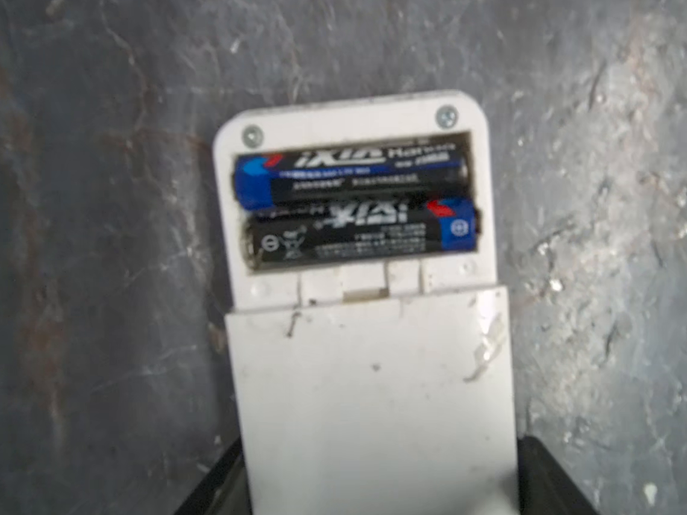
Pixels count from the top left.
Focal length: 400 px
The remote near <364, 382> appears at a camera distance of 8.0cm.
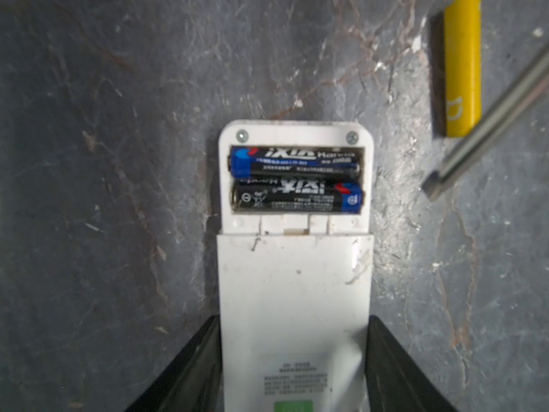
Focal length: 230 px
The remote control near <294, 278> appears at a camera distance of 8.1cm.
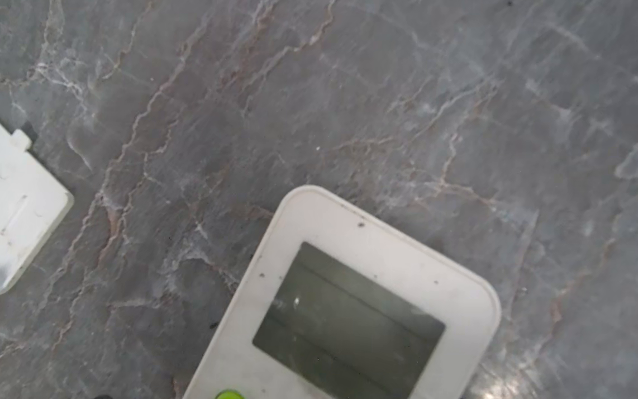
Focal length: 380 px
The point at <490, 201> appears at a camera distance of 10.3cm.
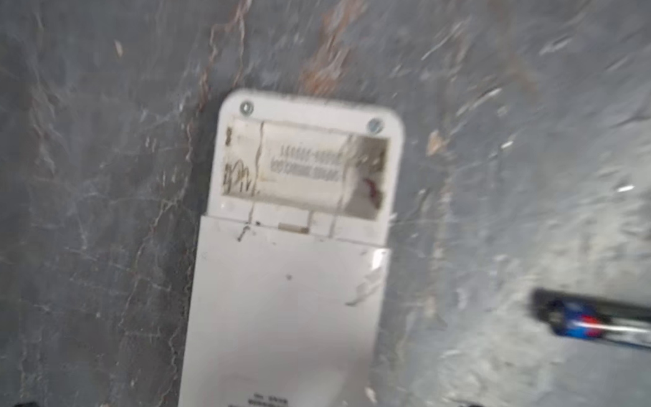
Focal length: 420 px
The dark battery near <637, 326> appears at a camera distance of 13.9cm.
